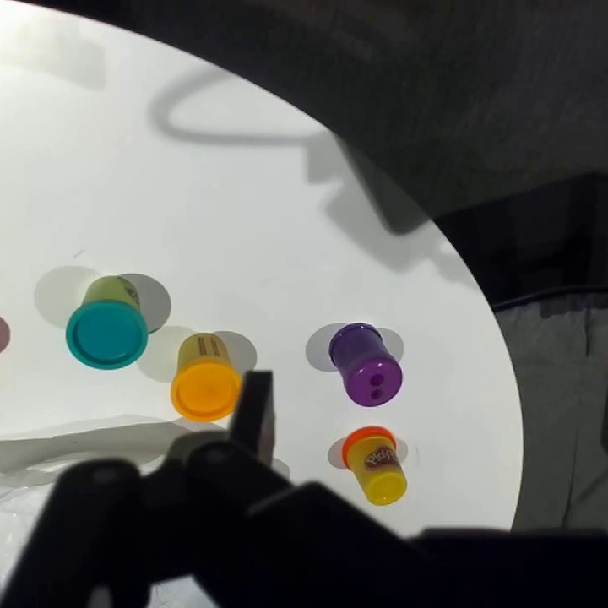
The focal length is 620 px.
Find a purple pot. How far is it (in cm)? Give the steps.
Pixel: (361, 357)
Endpoints: (346, 325), (384, 402)
Size in pixels = sqrt((384 - 346)^2 + (402 - 325)^2) = 86 px
Real size ≈ 7.1 cm
Distance = focal length * real size / size in pixels = 620 * 7.1 / 86 = 51.2 cm
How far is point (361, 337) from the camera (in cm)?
49.1
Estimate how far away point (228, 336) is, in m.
0.486
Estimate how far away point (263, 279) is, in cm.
47.0
